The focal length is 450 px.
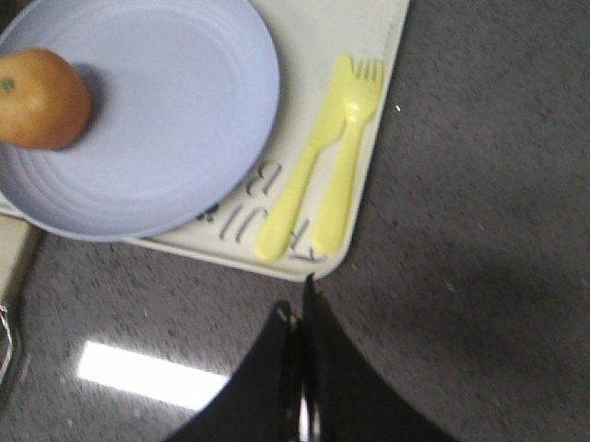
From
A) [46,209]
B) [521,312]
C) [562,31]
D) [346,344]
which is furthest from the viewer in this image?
[562,31]

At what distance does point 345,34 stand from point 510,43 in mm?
124

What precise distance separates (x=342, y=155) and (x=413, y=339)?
0.136 metres

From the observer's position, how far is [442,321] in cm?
30.5

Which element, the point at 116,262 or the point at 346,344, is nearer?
the point at 346,344

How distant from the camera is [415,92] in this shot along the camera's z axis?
13.45 inches

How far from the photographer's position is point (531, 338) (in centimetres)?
29.8

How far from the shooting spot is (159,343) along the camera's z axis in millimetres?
313

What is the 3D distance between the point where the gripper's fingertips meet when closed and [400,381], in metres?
0.210

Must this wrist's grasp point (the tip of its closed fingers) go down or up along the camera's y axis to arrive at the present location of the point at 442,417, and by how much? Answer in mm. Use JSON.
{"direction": "down", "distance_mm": 100}

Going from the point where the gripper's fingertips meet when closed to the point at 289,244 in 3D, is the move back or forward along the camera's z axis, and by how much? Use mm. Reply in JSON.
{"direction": "forward", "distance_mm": 201}

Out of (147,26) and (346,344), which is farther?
(147,26)

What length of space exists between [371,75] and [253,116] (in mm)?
93

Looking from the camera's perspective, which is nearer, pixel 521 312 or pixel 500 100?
pixel 521 312

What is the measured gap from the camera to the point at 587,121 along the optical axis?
0.327 m

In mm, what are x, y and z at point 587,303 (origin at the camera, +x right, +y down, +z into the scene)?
(194, 61, 301)

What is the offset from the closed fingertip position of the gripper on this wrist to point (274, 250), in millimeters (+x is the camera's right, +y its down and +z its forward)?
(-15, -5, 197)

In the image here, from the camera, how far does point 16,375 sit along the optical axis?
0.313 meters

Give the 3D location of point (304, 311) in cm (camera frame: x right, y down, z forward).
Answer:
(0.3, 2.4, 10.5)

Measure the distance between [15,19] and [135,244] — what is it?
197mm

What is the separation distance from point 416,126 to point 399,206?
6.2cm

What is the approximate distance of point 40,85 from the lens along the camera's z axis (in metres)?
0.298

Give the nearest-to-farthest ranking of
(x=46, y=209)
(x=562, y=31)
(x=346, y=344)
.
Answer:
(x=346, y=344) < (x=46, y=209) < (x=562, y=31)

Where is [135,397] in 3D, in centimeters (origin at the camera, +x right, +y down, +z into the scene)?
(-10.5, 12.5, 30.7)

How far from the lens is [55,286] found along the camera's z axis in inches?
12.90

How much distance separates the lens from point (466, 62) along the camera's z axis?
344 mm

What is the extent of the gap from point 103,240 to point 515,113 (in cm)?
30.2
